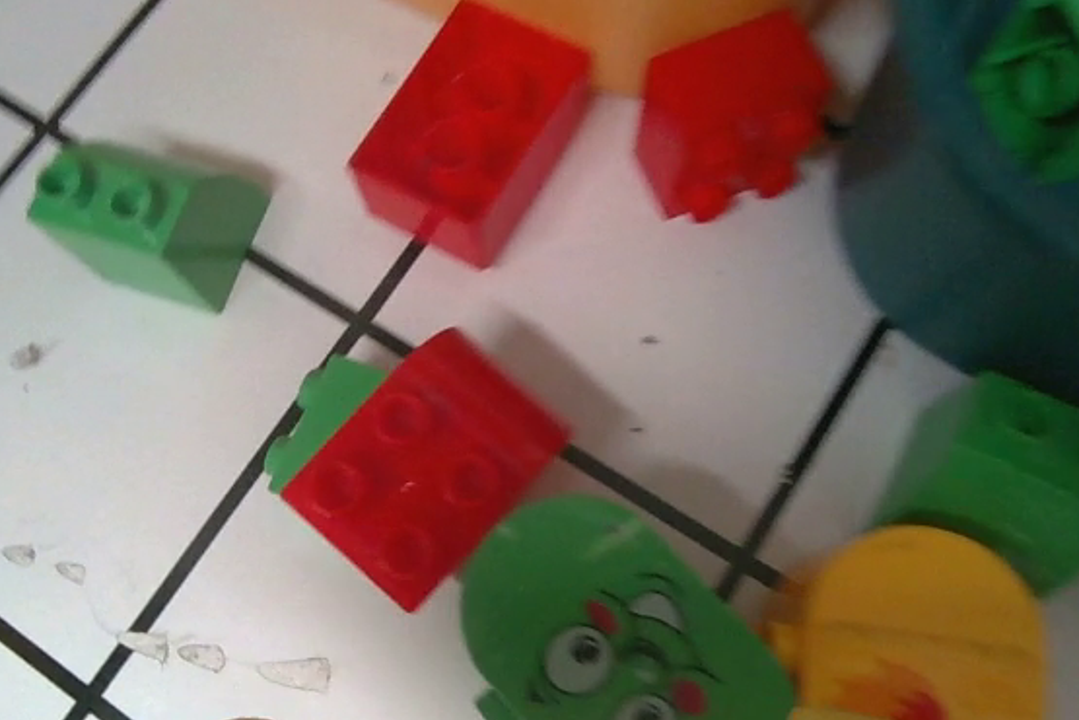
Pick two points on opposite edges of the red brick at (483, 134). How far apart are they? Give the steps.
Actual span ~ 3.6 cm
Endpoints: (403, 83), (547, 176)
Apparent span = sqrt((547 - 403)**2 + (176 - 83)**2) = 171 px
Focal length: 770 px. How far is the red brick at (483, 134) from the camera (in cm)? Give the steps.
Depth = focal length * actual span / apparent span = 770 * 3.6 / 171 = 16.2 cm
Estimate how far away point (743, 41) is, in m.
0.150
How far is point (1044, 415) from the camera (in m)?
0.133
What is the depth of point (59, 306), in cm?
18.2
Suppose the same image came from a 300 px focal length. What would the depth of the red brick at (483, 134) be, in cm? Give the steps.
Depth = focal length * actual span / apparent span = 300 * 3.6 / 171 = 6.3 cm
